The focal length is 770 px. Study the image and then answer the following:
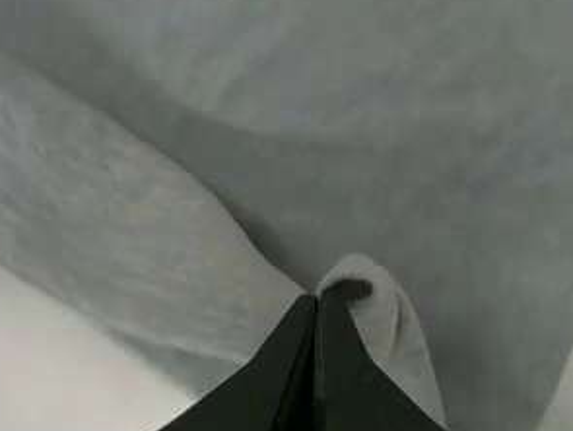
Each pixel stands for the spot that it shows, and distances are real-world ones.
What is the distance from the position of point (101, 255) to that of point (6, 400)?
118 mm

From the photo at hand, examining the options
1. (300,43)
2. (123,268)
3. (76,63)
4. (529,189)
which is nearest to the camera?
(529,189)

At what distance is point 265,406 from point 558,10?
0.210 metres

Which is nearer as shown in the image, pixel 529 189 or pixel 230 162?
pixel 529 189

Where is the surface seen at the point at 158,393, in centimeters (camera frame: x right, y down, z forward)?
(-5.8, 8.1, 35.3)

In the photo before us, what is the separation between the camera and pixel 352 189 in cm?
30.0

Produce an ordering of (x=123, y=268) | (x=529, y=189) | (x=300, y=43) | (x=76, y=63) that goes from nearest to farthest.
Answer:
(x=529, y=189) < (x=300, y=43) < (x=123, y=268) < (x=76, y=63)

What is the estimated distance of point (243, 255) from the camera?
321 millimetres

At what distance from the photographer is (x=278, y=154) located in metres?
0.318

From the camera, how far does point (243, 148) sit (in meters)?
0.328

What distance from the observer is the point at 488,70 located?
0.268 meters

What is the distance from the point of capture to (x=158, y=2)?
0.352 metres

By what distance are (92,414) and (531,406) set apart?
0.214 m

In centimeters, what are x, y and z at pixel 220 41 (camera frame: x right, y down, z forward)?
(-2.8, -7.5, 33.3)

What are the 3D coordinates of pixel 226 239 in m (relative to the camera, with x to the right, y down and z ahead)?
(-0.025, 0.010, 0.326)

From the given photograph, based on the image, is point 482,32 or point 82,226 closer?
point 482,32

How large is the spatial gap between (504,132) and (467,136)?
0.045 feet

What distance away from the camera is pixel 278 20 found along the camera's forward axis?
31.6 cm

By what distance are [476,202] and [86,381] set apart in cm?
21.4

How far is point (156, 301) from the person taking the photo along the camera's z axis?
33.9 centimetres

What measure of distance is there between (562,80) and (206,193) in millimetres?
156

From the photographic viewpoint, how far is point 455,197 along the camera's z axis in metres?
0.276

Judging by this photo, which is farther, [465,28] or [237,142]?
[237,142]
